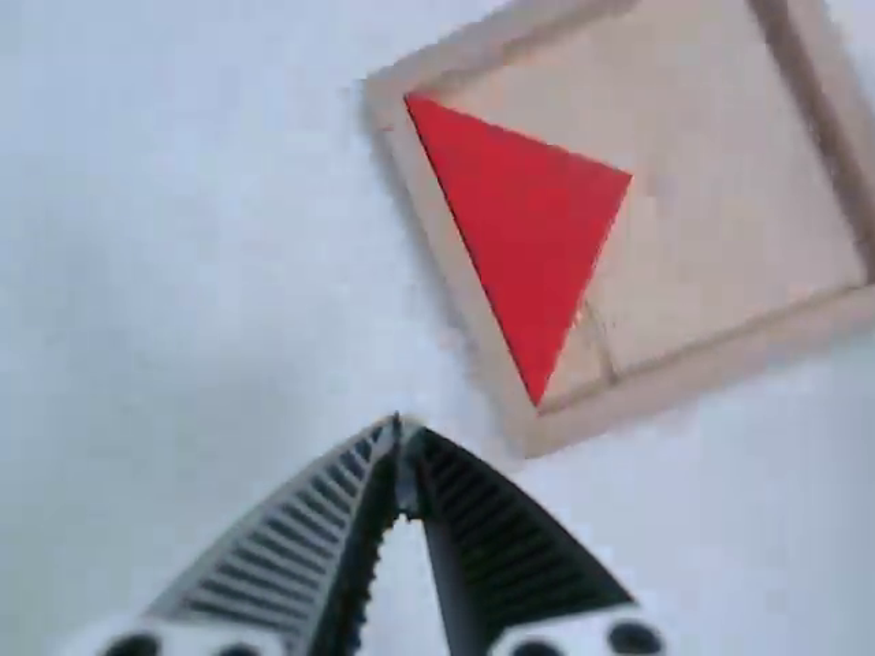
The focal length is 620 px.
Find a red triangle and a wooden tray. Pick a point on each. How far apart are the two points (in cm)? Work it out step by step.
Red triangle: pixel (536, 205), depth: about 17.2 cm
Wooden tray: pixel (736, 265), depth: about 16.8 cm
Gap across the image: about 5.6 cm
Depth gap = 17.2 - 16.8 = 0.4 cm
Distance = sqrt(gap across the image^2 + depth gap^2) = sqrt(5.6^2 + 0.4^2) = 5.6 cm
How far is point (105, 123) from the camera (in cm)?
18.9
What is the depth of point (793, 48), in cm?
16.1
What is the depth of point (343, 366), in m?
0.184
